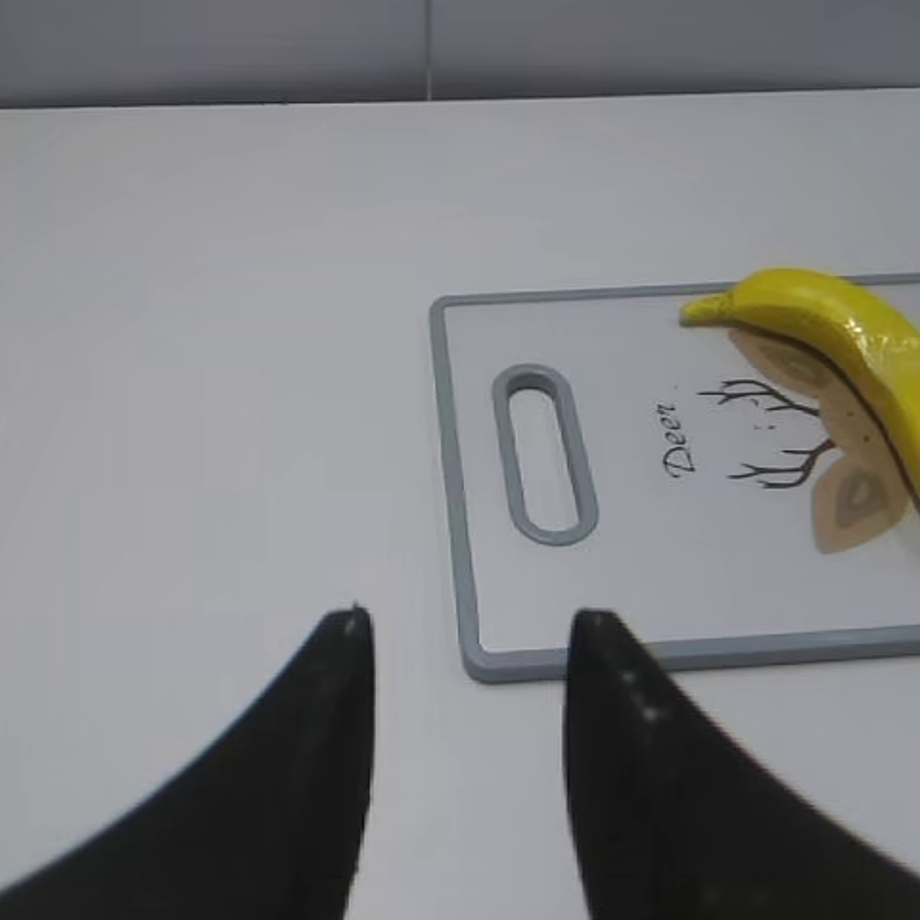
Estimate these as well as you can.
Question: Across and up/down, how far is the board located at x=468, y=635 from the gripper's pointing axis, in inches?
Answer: 0.1 to the right and 5.5 down

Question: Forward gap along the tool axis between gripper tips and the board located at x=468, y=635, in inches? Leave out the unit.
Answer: 9.0

